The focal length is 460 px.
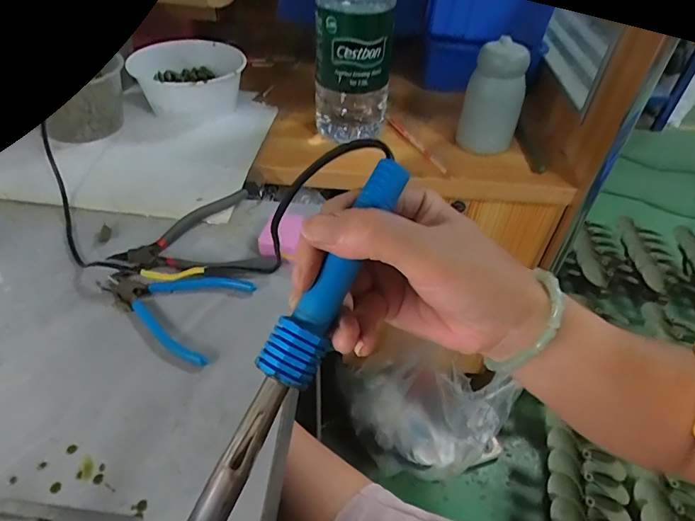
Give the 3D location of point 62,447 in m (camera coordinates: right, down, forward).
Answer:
(-0.219, 0.144, 0.353)

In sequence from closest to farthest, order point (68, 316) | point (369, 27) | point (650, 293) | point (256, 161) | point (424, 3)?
point (68, 316)
point (369, 27)
point (256, 161)
point (424, 3)
point (650, 293)

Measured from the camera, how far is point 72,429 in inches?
14.29

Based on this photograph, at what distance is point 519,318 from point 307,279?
0.113m

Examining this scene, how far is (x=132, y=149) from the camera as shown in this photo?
64.8 centimetres

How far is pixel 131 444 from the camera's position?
1.170 ft

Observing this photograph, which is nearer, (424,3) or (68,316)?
(68,316)

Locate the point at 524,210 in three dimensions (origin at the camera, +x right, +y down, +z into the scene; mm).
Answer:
(267, -75, 689)

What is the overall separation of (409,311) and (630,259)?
1.551 meters

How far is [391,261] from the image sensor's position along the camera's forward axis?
20.0cm

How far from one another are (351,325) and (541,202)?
54.6cm

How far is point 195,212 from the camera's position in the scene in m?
0.568

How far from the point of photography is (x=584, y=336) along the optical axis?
0.261 metres

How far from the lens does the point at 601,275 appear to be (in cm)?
148.5

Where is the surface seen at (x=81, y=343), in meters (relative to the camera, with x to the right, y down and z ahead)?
(-0.244, 0.076, 0.420)

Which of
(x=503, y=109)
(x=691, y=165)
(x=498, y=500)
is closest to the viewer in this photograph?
(x=503, y=109)

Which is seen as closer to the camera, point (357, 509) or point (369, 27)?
point (357, 509)

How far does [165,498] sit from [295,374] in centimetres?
21.4

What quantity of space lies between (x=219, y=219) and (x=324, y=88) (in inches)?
10.11

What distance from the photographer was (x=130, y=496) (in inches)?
13.00

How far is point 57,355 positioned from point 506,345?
1.260ft

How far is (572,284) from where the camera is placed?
1525 millimetres

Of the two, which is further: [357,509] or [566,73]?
[566,73]
